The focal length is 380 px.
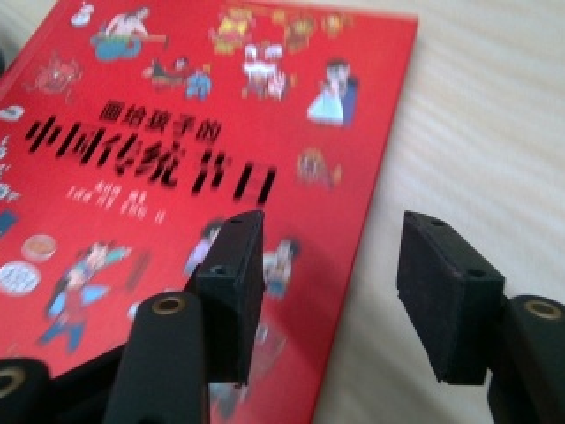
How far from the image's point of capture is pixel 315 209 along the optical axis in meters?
0.13

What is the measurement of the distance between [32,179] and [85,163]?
22 mm

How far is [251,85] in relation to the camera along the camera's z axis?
158 mm

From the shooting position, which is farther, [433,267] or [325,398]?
[325,398]

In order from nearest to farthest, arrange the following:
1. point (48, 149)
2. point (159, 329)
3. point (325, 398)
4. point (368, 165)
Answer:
1. point (159, 329)
2. point (325, 398)
3. point (368, 165)
4. point (48, 149)

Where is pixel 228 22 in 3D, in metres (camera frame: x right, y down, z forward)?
(-0.024, -0.086, 0.174)

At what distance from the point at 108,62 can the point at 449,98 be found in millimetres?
148

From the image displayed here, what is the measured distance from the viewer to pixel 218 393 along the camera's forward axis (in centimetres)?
11.2

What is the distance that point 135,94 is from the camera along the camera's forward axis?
6.46 inches

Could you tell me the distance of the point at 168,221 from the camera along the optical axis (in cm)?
13.8

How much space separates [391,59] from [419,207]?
0.210ft

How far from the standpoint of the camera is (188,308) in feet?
0.22

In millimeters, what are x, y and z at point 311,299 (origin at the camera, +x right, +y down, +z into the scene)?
(9, 28, 122)

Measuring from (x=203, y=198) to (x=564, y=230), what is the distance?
124 millimetres

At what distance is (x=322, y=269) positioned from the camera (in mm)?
126

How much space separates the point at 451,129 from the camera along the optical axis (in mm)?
146

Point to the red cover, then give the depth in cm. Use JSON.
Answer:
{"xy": [142, 177], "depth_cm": 14.7}

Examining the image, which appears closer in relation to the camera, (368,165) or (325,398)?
(325,398)
